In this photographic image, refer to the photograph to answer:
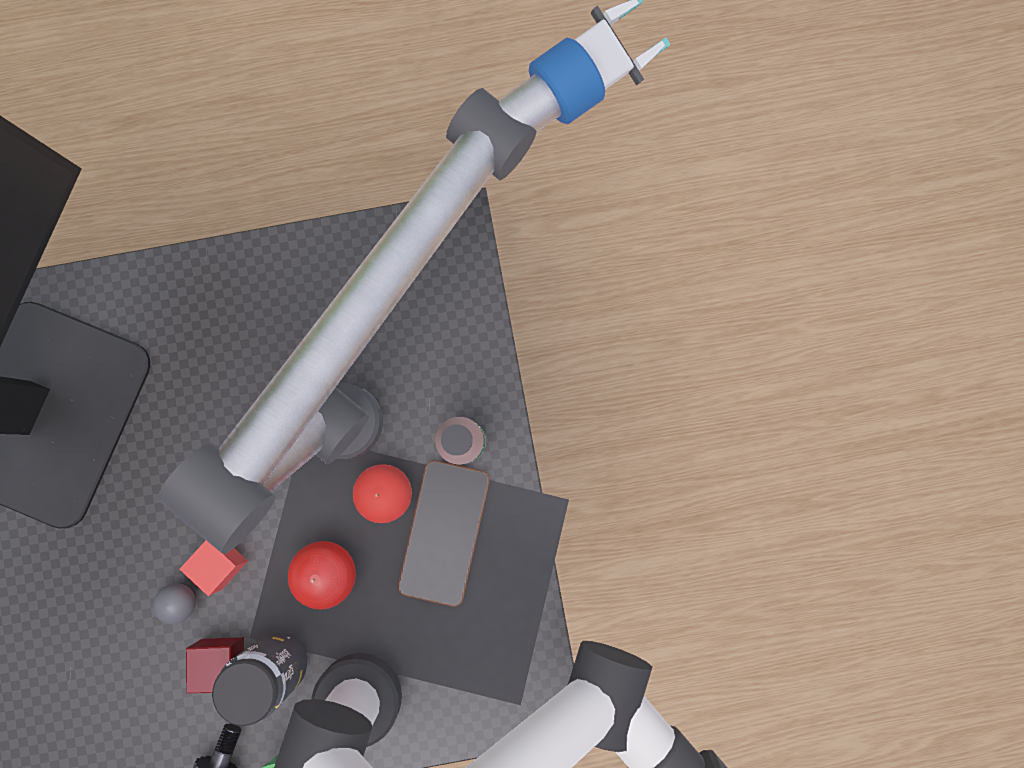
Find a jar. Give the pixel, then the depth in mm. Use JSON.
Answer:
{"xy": [259, 679], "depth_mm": 814}

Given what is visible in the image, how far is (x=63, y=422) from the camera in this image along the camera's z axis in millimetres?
947

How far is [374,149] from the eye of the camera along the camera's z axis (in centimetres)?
176.9

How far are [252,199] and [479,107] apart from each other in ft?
3.457

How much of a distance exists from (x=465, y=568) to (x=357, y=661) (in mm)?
148

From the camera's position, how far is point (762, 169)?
5.783 ft

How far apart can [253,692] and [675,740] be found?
1.309 feet

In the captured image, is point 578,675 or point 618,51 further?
point 618,51

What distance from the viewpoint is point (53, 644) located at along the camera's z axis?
0.938 metres

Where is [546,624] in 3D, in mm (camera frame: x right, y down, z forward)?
(38, 264, 938)

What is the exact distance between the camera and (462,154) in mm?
830

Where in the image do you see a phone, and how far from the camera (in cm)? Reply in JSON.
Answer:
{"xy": [443, 533], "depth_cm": 93.6}

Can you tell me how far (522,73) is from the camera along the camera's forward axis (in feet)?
5.841

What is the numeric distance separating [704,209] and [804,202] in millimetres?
206

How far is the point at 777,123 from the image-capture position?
5.807 feet

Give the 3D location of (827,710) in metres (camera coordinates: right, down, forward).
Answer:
(0.619, 0.641, 1.678)

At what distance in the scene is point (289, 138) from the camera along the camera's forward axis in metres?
1.771

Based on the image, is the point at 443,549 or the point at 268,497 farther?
the point at 443,549
